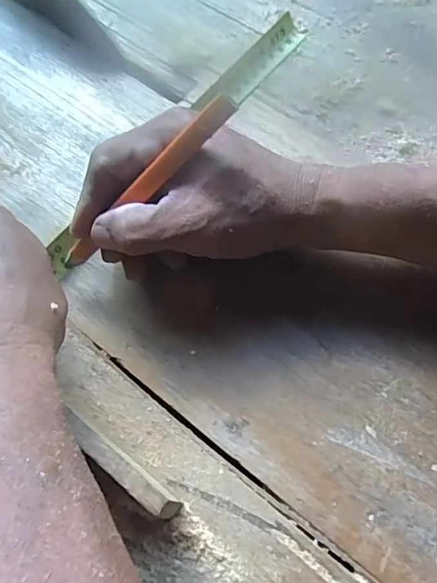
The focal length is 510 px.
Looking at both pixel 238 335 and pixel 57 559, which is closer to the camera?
pixel 57 559

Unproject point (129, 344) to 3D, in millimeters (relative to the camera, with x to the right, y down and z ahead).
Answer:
(-52, 31, 291)

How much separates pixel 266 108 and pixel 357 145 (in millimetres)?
69

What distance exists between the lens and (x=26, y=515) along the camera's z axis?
12.9 centimetres

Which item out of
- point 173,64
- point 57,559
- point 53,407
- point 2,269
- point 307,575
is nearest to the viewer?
point 57,559

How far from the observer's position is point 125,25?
0.401 m

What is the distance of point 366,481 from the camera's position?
0.854 feet

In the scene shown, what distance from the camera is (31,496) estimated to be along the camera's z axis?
0.132 metres

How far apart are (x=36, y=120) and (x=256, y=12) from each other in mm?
192

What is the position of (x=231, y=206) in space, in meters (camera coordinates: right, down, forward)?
(0.006, -0.041, 0.242)

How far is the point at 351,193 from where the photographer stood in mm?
251

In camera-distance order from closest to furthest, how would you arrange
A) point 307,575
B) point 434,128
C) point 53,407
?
point 53,407, point 307,575, point 434,128

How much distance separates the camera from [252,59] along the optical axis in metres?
0.368

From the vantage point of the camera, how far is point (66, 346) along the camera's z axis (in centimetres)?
29.4

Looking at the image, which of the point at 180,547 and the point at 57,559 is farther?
the point at 180,547

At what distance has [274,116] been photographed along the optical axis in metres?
0.357

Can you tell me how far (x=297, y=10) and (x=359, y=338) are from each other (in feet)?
0.880

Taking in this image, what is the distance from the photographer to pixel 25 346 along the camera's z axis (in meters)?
0.177

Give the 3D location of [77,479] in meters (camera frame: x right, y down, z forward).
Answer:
(-0.040, 0.054, 0.145)

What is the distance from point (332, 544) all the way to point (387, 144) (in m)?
0.248

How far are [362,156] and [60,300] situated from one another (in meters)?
0.227

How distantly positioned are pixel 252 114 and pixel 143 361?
19.2 centimetres

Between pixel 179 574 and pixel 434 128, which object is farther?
pixel 434 128
